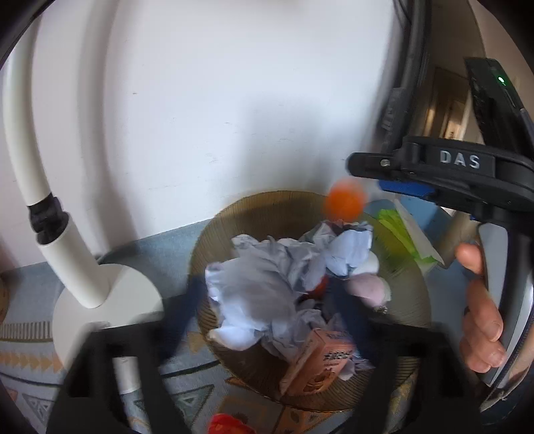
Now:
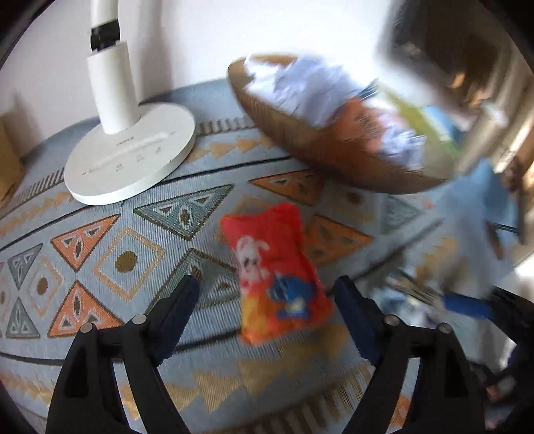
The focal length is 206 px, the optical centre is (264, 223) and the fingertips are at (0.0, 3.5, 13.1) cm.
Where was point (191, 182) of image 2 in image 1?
[176, 382]
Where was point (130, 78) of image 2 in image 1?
[88, 255]
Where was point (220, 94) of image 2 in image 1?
[186, 250]
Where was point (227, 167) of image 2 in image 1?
[204, 364]
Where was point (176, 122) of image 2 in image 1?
[144, 300]
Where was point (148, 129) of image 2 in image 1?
[119, 309]
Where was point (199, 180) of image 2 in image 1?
[183, 380]
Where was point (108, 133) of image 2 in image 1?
[82, 303]
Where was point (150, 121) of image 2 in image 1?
[119, 296]
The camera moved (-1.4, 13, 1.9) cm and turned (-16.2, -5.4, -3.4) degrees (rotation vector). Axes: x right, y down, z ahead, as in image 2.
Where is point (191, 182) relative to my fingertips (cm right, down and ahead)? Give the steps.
Same point in image 1: (176, 382)
Lens distortion: too large to triangulate
Depth by eye: about 15.7 cm
Right of the camera: about -5.9 cm
Down from the camera: about -3.3 cm
From the fingertips = (right, down, depth) - fingertips = (-5.9, -3.3, 15.7) - (0.0, 3.5, 13.1) = (-5.9, -6.8, 2.6) cm
Between the fingers? no
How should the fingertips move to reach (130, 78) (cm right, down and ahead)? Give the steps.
Same point in image 1: (88, 255)
Lens distortion: too large to triangulate
Depth by eye: about 14.4 cm
Right of the camera: about -14.5 cm
Down from the camera: about -15.6 cm
From the fingertips = (right, down, depth) - fingertips = (-14.5, -15.6, 14.4) - (0.0, 3.5, 13.1) = (-14.5, -19.1, 1.3) cm
Between the fingers? no
